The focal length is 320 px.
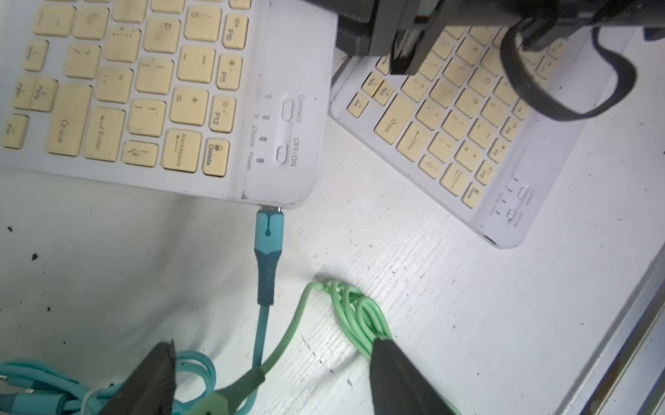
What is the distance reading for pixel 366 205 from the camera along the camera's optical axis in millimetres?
206

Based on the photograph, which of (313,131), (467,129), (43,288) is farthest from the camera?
(467,129)

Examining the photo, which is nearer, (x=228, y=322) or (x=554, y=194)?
(x=228, y=322)

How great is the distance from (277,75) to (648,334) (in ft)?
0.92

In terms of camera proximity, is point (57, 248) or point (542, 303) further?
point (542, 303)

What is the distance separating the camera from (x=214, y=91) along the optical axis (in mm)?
127

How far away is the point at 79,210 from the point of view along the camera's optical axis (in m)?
0.16

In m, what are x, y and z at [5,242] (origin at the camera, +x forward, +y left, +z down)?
(0.152, 0.178, 0.018)

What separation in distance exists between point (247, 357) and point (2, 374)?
0.383 ft

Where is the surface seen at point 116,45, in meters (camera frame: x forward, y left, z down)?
(0.133, 0.101, -0.071)

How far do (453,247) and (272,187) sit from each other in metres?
0.14

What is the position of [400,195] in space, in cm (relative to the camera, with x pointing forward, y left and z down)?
(21.2, -4.0, -0.8)

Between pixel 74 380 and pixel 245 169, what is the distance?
5.86 inches

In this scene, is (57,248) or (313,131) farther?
(57,248)

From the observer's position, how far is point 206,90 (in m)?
0.13

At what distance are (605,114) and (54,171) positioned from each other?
33.6cm

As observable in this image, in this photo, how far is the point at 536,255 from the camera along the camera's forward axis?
234 mm

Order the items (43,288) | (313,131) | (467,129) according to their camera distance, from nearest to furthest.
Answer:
(313,131) < (43,288) < (467,129)

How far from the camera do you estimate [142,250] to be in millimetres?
170

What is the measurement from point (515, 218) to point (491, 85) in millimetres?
81

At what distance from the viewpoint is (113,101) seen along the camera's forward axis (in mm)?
131

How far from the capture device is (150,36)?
0.13 m

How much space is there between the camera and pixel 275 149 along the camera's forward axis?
119 millimetres
